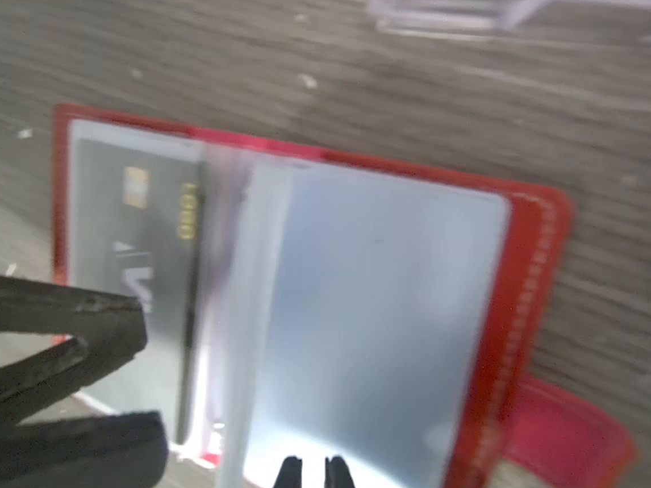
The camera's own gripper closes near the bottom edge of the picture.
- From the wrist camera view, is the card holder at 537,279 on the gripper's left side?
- no
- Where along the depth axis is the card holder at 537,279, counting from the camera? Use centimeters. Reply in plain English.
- It's about 9 cm away.
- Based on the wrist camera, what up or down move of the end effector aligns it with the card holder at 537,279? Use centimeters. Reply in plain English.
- That's 4 cm up, gripper frame.
